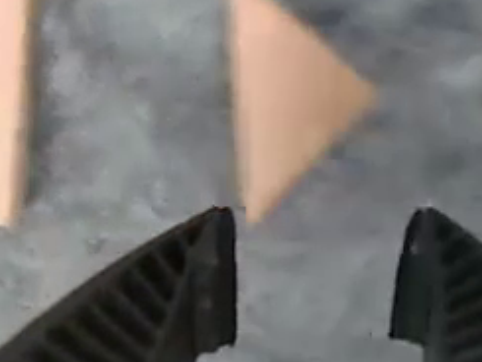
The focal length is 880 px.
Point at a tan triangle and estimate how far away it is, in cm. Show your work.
Location: (301, 97)
Endpoints: (232, 95), (371, 89)
Apparent span = √((371 - 232)² + (95 - 89)²) = 139 px
Physical span ≈ 2.5 cm
Distance from the camera = focal length × physical span / apparent span = 880 × 2.5 / 139 = 15.8 cm
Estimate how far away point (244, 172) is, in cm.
16.0
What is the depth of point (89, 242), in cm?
16.6
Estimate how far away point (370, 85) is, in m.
0.156
